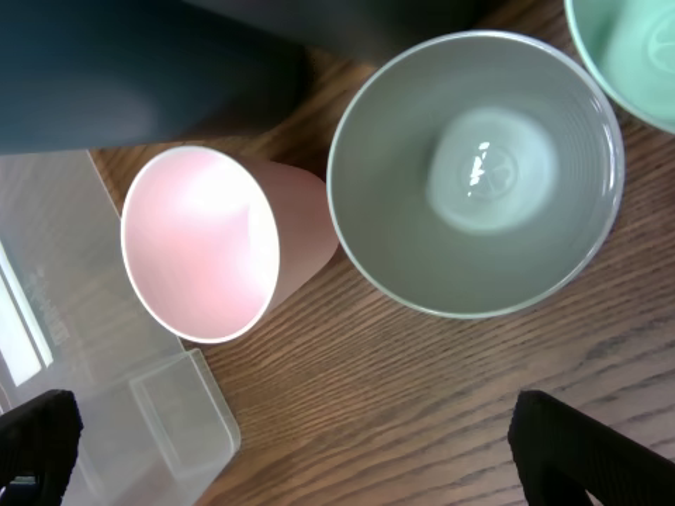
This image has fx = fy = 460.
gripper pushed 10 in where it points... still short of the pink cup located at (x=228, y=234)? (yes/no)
no
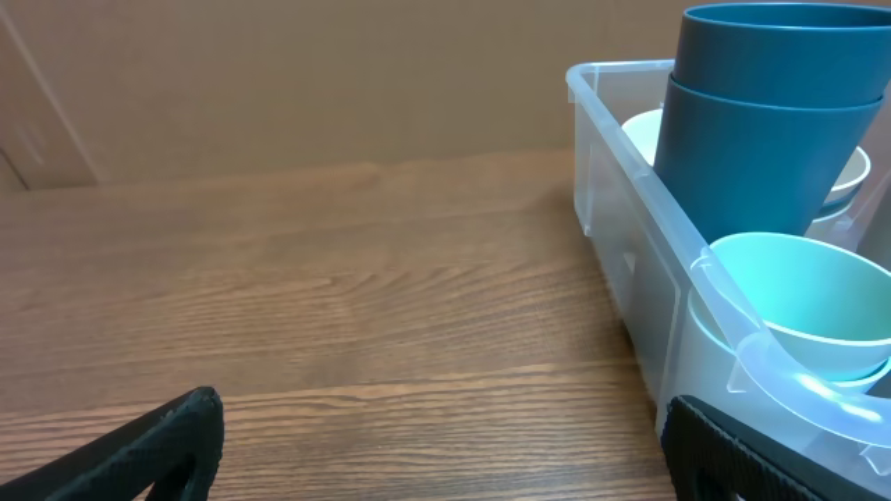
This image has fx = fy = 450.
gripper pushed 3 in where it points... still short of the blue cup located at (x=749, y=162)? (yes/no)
yes
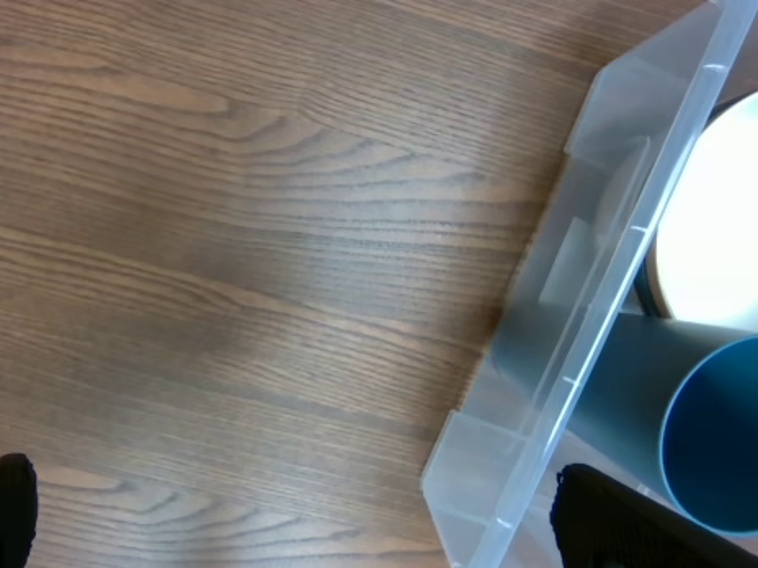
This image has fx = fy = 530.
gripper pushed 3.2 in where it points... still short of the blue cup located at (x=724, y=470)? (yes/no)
yes
